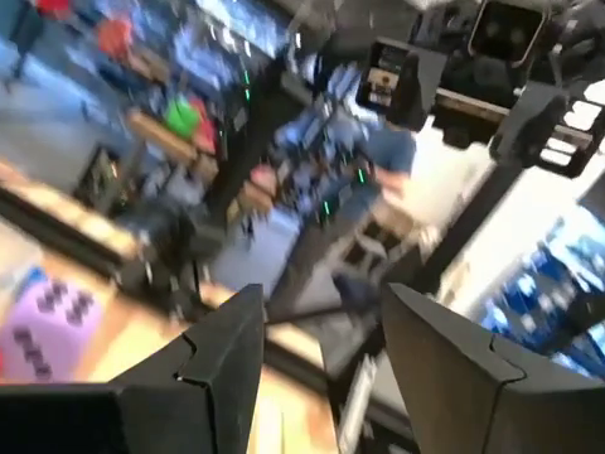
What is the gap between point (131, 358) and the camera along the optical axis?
523 millimetres

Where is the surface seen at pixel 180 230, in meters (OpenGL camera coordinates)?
(-0.188, -0.005, -0.627)

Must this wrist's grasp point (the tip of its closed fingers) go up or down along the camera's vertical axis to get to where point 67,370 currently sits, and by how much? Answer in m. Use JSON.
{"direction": "down", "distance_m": 0.126}

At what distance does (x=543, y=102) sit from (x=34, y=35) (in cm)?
517.1

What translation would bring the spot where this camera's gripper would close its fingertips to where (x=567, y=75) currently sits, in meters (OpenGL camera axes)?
(0.219, 0.150, -0.242)

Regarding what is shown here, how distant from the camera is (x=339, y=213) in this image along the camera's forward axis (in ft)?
6.52

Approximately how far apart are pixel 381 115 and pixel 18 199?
628 mm

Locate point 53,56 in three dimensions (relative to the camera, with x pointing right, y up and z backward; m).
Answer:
(-2.602, 1.784, -4.175)

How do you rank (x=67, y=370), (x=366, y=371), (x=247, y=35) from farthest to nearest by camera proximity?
(x=247, y=35) → (x=366, y=371) → (x=67, y=370)

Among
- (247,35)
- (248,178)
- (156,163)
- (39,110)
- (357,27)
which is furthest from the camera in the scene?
(247,35)

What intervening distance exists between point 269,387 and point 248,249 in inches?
119.26

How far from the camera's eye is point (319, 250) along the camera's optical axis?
2.04 metres

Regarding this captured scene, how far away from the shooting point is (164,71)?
4.08 metres

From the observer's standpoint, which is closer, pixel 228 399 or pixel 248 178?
pixel 228 399

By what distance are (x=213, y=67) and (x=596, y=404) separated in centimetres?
459.8

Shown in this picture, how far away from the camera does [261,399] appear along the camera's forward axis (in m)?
0.61

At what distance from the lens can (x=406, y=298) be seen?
96 mm

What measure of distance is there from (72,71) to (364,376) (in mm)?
4747

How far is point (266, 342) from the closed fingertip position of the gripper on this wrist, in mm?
651

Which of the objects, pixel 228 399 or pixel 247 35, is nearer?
pixel 228 399

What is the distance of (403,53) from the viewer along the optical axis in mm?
325

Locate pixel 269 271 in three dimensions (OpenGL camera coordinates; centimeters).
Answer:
(-28.7, -38.2, -348.0)

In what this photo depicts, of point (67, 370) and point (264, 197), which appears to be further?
point (264, 197)

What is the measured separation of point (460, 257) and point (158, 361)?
63.5 centimetres

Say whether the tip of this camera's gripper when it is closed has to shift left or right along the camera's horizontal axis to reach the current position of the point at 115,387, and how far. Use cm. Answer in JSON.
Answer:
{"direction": "left", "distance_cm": 2.4}

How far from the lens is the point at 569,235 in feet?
14.34

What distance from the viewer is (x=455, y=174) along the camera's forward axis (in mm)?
4462
